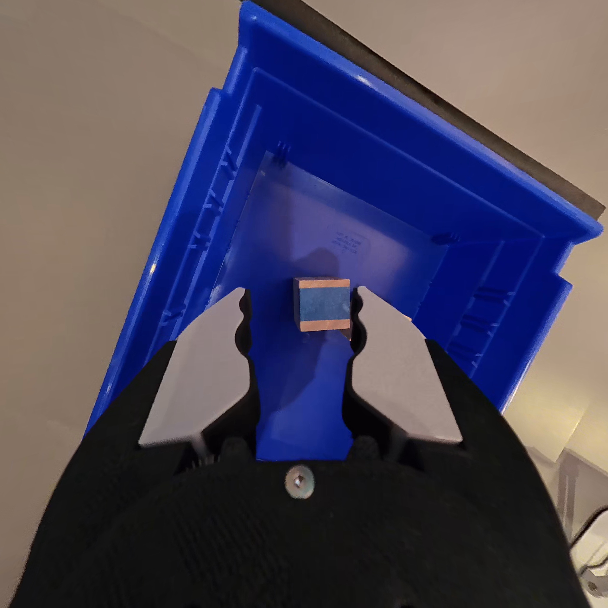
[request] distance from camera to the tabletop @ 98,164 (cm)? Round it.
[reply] about 19 cm
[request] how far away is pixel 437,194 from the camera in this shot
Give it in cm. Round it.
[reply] about 17 cm
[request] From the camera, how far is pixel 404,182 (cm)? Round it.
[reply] about 17 cm
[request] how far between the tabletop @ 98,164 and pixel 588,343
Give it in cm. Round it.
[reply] about 50 cm
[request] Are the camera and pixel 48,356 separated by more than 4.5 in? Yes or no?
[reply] yes
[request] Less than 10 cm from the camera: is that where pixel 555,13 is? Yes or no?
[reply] no
